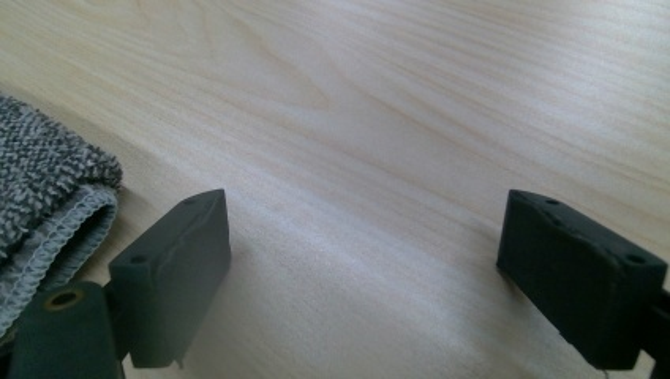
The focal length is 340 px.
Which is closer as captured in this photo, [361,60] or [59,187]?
[59,187]

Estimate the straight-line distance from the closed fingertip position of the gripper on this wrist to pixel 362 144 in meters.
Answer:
0.024

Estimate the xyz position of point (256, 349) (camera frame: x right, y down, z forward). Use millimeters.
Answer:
(-21, 43, 91)

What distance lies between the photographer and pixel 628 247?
0.062 meters

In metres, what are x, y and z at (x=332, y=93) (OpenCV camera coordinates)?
(-0.001, -0.037, 0.134)

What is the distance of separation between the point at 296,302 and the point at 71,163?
8.0 cm

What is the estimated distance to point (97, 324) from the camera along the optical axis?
5.1cm

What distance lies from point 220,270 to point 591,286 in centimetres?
8.6

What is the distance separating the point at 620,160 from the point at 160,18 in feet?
0.644

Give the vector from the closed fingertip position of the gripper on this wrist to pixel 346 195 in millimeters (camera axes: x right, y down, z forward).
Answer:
(-5, -5, 0)

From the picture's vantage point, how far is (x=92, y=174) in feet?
0.343

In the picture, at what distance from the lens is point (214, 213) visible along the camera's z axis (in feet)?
0.264

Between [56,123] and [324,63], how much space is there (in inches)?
3.71

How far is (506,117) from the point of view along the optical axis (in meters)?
0.128

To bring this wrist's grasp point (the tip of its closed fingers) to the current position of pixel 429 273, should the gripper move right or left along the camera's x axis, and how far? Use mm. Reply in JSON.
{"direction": "right", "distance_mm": 19}

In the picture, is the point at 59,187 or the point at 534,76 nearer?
the point at 59,187

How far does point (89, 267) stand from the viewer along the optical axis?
102 mm

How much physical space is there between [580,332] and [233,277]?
8.5 cm

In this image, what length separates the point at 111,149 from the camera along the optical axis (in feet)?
0.400

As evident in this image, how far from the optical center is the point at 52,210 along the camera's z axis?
0.098m

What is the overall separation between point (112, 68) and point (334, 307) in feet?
0.432

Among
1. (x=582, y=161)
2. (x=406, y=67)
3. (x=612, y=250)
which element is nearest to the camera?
(x=612, y=250)

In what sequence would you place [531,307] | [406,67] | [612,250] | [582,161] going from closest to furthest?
[612,250] → [531,307] → [582,161] → [406,67]

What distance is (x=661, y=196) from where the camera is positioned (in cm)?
11.2

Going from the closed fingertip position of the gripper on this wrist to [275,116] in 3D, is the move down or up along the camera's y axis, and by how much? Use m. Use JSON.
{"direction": "up", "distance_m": 0.034}

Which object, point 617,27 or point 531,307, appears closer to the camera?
point 531,307

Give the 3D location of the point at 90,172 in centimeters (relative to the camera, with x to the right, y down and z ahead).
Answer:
(-7.4, -0.5, 10.4)
